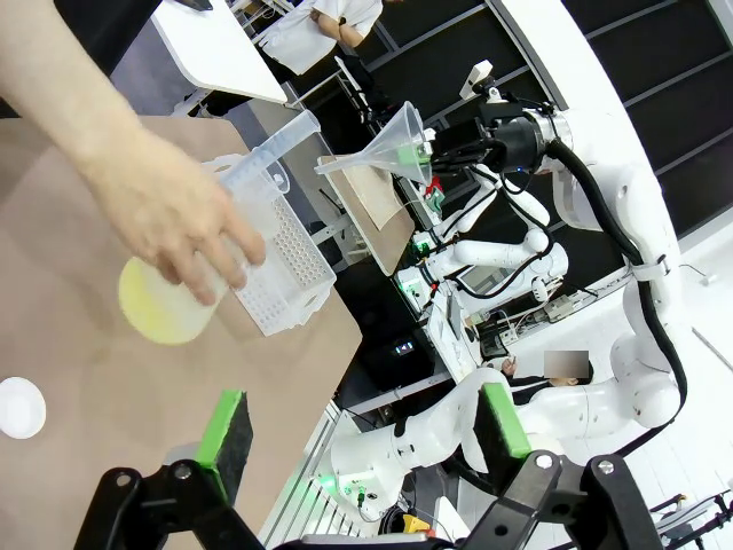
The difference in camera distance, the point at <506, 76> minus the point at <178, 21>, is 3.11m.
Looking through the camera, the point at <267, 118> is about 3.54m away.
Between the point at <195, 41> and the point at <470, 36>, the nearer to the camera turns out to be the point at <195, 41>.
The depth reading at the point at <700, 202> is 3.67m.
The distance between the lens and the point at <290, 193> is 3.17m.
